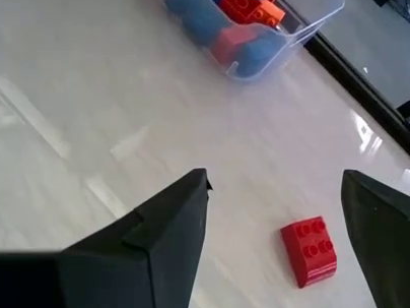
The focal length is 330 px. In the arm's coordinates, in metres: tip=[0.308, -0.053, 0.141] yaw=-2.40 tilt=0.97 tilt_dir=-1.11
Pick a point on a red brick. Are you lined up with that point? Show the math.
Red brick: at (309, 249)
Going straight down, the gripper lands at: (178, 262)
Error right in the picture ≈ 0.099 m
Error up in the picture ≈ 0.014 m
Picture right, in the arm's axes = (cos(yaw), sin(yaw)) = (cos(-2.40), sin(-2.40)) = (-0.737, -0.675)
Picture up, in the arm's axes = (-sin(yaw), cos(yaw)) = (0.675, -0.737)
Move = error right · picture right + error up · picture up = 0.099 · (-0.737, -0.675) + 0.014 · (0.675, -0.737) = (-0.064, -0.077) m
New position = tip + move = (0.308, -0.053) + (-0.064, -0.077) = (0.244, -0.130) m
Distance to move = √((-0.064)² + (-0.077)²) = 0.100 m
Lined up (within 0.02 m)? 0.100 ≥ 0.02, so no
